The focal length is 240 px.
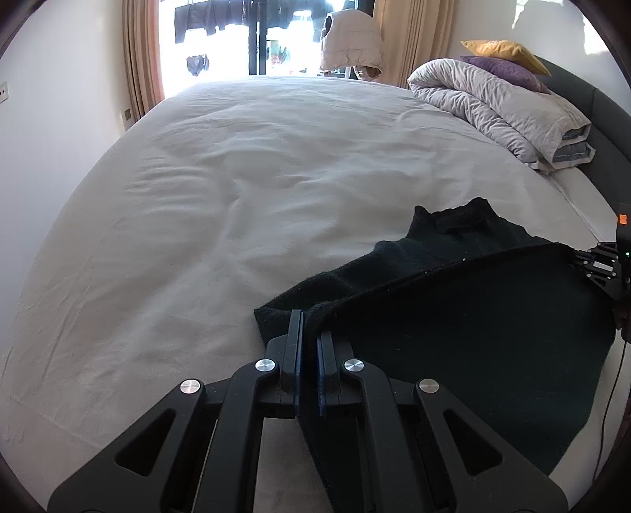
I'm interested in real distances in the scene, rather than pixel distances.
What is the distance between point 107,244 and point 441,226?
386 millimetres

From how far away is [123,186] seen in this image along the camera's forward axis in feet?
0.876

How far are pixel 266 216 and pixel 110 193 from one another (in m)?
0.239

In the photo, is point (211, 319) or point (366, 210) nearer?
point (211, 319)

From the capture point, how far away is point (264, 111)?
517 mm

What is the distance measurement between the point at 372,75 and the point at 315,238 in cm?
228.4

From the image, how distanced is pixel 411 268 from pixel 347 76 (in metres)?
2.306

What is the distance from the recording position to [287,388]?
0.071 meters

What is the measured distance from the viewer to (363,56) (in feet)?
5.046

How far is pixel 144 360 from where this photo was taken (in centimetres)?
13.9

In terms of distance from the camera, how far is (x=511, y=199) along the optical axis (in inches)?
15.04

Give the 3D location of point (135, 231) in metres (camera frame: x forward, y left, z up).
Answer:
(0.218, 0.187, 0.027)

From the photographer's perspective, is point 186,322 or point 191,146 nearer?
point 186,322

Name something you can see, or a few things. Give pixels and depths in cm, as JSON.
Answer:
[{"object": "bed", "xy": [256, 178], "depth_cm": 30.5}, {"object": "collar", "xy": [462, 221], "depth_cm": 27.0}]

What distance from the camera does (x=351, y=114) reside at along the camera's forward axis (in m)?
0.562

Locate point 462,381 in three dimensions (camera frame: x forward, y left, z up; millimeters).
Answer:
(131, -109, -88)

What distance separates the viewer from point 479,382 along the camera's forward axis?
0.130m
